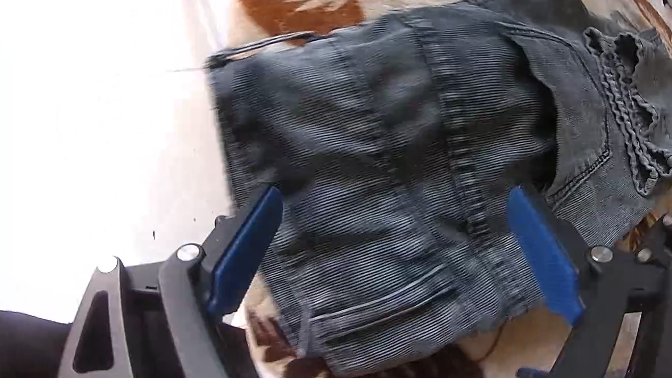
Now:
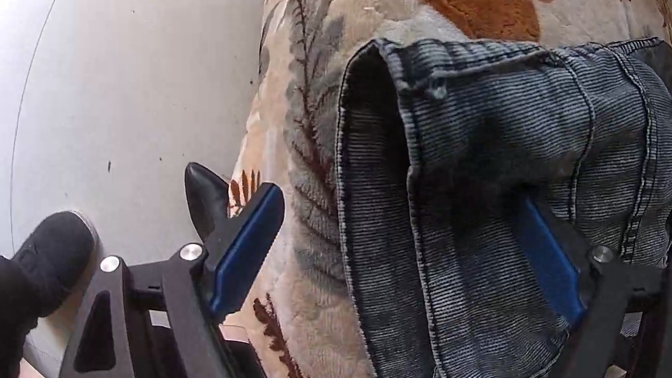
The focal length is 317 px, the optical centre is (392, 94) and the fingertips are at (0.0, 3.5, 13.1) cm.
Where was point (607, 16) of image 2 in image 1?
out of view
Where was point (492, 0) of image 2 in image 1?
[319, 17]
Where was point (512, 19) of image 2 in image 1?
[339, 23]
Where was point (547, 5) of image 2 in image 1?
[376, 0]
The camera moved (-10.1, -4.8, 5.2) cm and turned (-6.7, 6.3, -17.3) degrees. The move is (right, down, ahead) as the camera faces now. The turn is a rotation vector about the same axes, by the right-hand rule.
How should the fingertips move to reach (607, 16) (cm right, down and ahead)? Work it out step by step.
Match in image 1: out of view, so can't triangulate
Depth ≈ 20.6 cm
Right of the camera ≈ 17.3 cm
Down from the camera ≈ -6.3 cm
Offset = (right, down, depth) - fingertips = (17.3, -6.3, 20.6) - (0.0, 3.5, 13.1) = (17.3, -9.8, 7.5) cm
Would the fingertips close on that exact spot? no
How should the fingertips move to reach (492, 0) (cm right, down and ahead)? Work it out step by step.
Match in image 1: (319, 17)
Lens distortion: small
Without the rotation = (319, 17) rotated by (6.7, -6.3, 17.3) degrees = (312, -51)
Shift in x = 312 - 492 = -180 px
Pixels from centre = 312 - 392 = -80 px
Depth = (focal length * move right - pixels from centre * move ahead) / shift = (317 * (-10.1) - (-80) * 5.2) / (-180) = (-3201.7 - (-416)) / (-180) = -2785.7 / (-180) = 15.5 cm
Right of the camera ≈ 5.2 cm
Down from the camera ≈ -4.9 cm
Offset = (right, down, depth) - fingertips = (5.2, -4.9, 15.5) - (0.0, 3.5, 13.1) = (5.2, -8.4, 2.4) cm
Would the fingertips close on that exact spot? no
